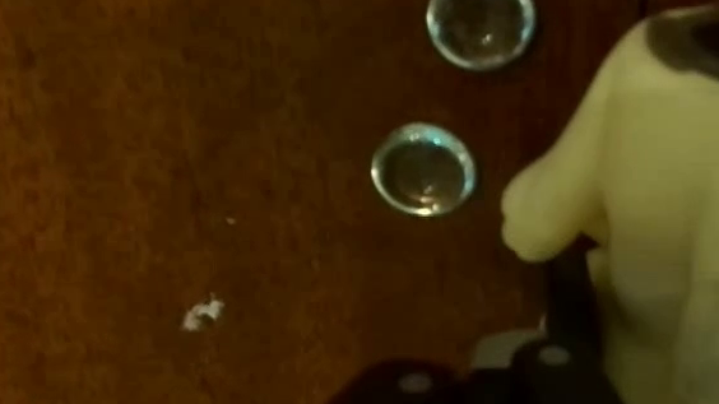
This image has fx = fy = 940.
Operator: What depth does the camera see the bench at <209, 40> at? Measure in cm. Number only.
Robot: 17.9
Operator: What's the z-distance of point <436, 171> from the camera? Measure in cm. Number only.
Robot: 18.3
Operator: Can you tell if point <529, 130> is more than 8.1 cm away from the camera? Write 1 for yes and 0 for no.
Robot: 1
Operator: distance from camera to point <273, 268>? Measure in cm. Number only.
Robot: 20.2
